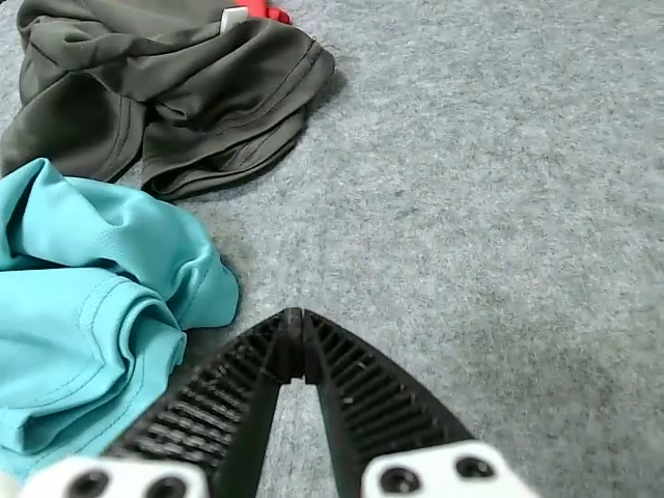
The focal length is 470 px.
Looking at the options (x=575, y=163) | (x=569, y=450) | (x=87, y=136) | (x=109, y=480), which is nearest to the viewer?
(x=109, y=480)

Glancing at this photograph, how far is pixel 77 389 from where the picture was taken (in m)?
0.19

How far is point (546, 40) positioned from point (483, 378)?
7.13 inches

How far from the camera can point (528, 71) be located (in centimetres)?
24.7

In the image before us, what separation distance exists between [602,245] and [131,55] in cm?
25.2

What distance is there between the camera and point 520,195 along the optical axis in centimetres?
21.9

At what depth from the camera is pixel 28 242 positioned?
0.676 feet

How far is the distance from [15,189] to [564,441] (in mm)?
244

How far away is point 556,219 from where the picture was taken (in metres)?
0.21

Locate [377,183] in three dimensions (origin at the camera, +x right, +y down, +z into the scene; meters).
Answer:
(0.032, -0.033, 0.253)

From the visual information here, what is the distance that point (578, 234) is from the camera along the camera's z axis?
20.1 centimetres

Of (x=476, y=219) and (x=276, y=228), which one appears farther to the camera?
(x=276, y=228)

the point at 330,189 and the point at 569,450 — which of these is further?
the point at 330,189

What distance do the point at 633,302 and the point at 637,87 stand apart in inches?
4.17

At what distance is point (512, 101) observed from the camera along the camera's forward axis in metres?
0.24

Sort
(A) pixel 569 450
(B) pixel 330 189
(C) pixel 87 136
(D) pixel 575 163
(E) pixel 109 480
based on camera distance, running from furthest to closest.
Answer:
1. (C) pixel 87 136
2. (B) pixel 330 189
3. (D) pixel 575 163
4. (A) pixel 569 450
5. (E) pixel 109 480

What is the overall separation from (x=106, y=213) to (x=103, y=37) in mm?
108

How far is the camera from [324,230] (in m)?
0.25

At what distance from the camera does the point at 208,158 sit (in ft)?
0.94

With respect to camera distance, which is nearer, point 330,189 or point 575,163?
point 575,163

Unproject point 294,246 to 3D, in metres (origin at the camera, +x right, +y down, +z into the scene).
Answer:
(-0.013, 0.001, 0.257)

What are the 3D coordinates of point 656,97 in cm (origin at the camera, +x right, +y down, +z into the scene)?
(15.4, -6.7, 21.4)

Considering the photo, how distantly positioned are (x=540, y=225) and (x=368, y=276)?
0.08 metres
